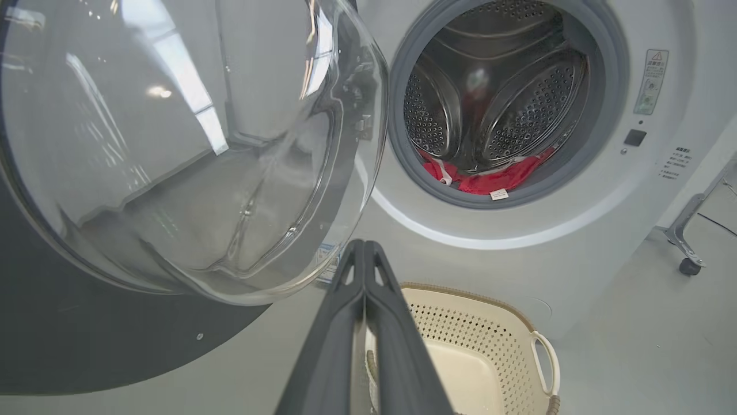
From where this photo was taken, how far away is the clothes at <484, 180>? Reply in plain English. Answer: The range from the camera to the clothes at <484, 180> is 46.2 cm.
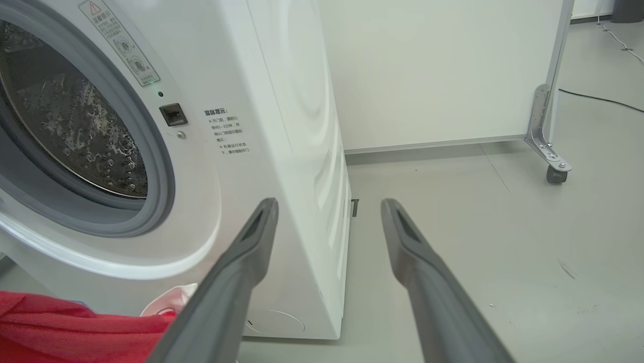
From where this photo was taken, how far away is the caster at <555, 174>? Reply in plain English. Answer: The range from the camera to the caster at <555, 174> is 68.2 cm.
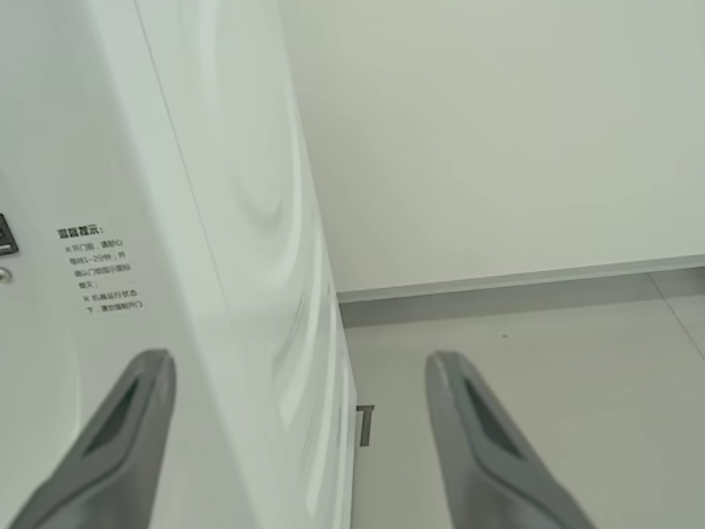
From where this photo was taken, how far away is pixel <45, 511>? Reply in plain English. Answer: The range from the camera to pixel <45, 511> is 7.0 cm.
